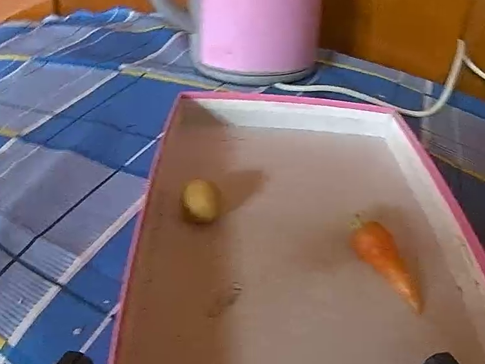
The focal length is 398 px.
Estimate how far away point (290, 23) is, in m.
0.36
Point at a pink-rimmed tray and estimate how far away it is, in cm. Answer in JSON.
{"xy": [449, 205], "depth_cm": 23.1}
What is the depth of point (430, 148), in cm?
33.5
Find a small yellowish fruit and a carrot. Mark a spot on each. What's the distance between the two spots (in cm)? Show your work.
Small yellowish fruit: at (201, 200), depth ≈ 22.3 cm
Carrot: at (386, 257), depth ≈ 21.0 cm
Gap across the image ≈ 10.8 cm
Depth gap = 22.3 − 21.0 = 1.3 cm
Distance = √(gap across the image² + depth gap²) = √(10.8² + 1.3²) = 10.9 cm
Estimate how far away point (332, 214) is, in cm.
25.1
